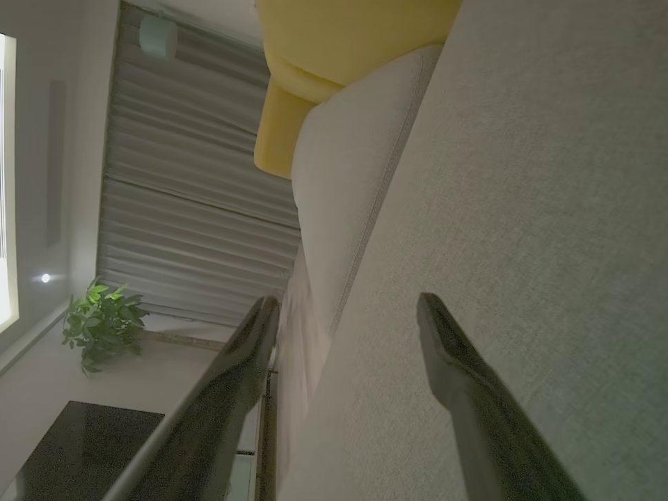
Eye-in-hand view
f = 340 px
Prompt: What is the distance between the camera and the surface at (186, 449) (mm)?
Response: 59 millimeters

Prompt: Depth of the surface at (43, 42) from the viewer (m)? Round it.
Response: 2.67 meters

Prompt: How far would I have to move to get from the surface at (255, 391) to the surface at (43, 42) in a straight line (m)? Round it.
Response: 3.75 meters

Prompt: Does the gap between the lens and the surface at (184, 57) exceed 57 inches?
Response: yes

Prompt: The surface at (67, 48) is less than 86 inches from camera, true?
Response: no

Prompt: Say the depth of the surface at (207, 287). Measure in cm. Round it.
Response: 405 centimeters

